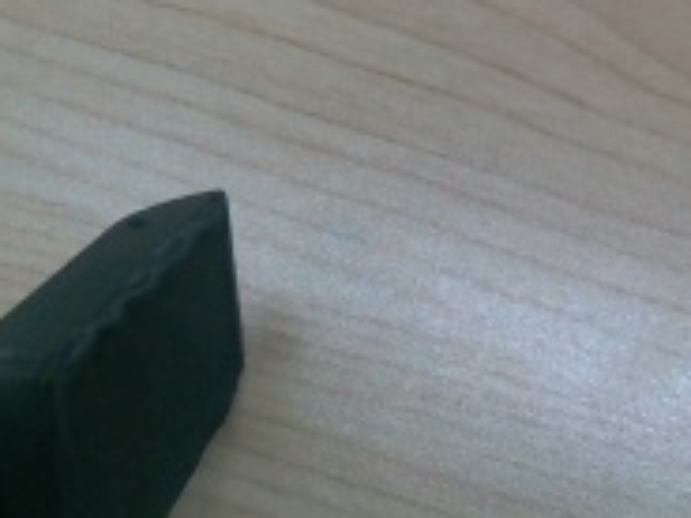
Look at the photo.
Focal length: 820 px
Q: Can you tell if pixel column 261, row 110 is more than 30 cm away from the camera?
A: no
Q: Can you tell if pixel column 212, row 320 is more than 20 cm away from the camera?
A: no
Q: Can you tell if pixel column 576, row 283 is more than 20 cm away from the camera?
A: no
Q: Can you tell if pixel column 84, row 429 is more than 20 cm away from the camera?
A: no
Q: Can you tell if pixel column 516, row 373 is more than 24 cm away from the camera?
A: no
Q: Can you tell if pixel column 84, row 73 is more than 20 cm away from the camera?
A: no
